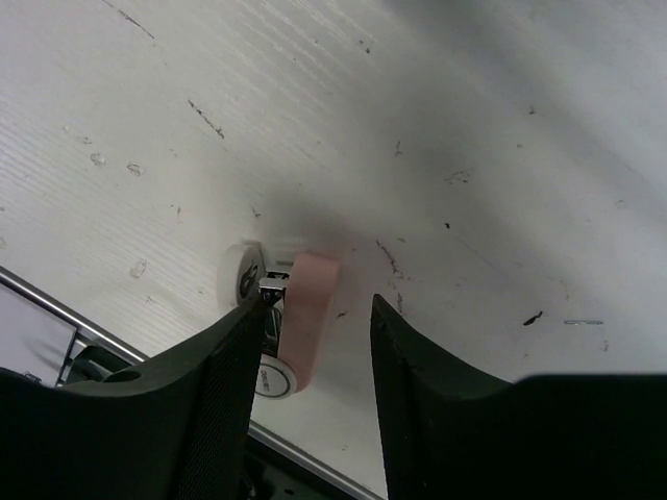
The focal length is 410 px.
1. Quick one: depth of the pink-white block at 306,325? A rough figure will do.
15 cm
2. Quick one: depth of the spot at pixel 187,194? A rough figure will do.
16 cm
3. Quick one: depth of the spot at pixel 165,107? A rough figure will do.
14 cm
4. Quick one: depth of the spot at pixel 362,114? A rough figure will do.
12 cm
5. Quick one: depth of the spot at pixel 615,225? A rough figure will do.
13 cm
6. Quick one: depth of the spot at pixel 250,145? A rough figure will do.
14 cm
